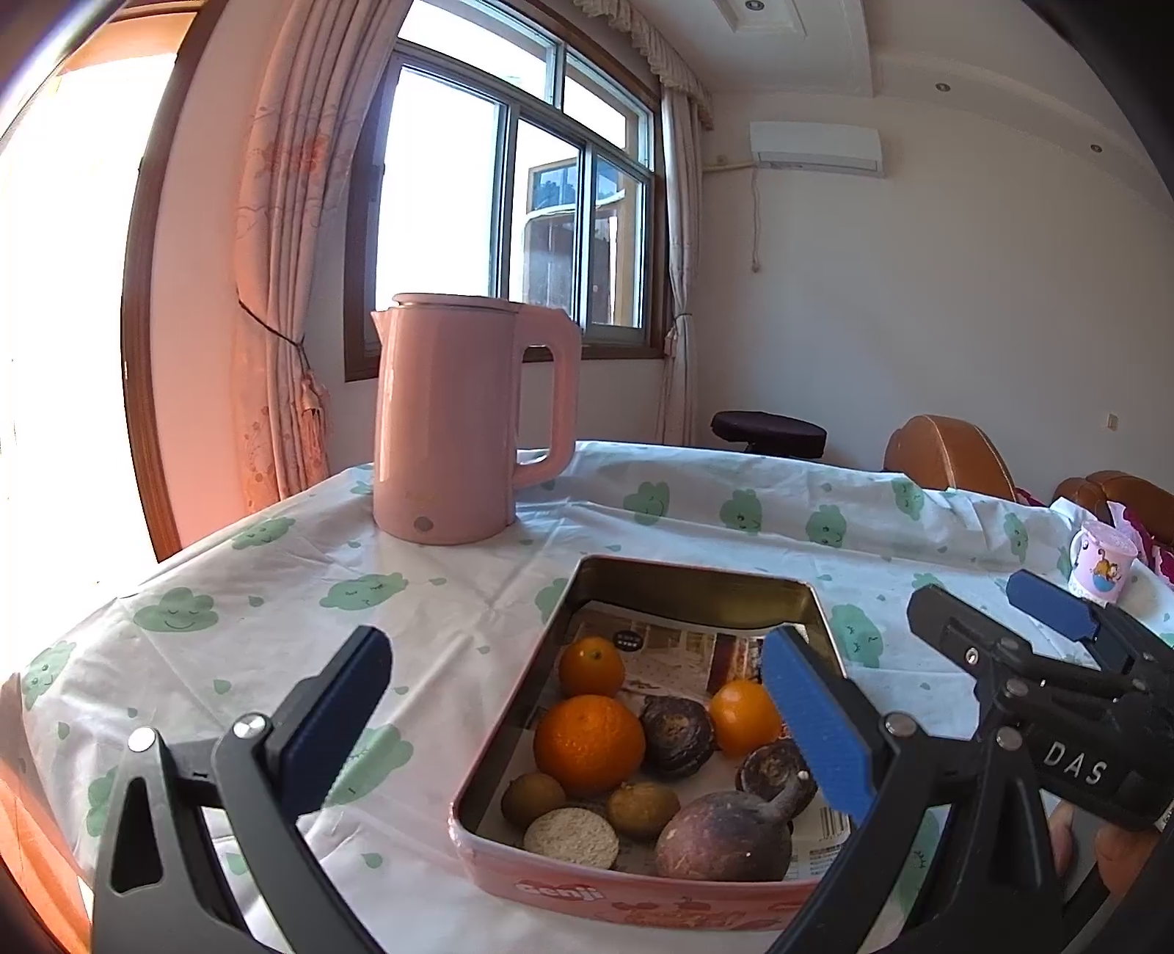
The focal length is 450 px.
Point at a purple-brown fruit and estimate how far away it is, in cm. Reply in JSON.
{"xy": [723, 837], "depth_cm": 9.7}
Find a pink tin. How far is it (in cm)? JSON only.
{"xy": [514, 885], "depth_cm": 10.7}
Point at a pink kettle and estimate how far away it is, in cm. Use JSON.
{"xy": [459, 419], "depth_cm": 36.2}
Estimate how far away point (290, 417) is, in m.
0.765
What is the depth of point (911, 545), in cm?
37.4
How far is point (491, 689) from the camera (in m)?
0.224
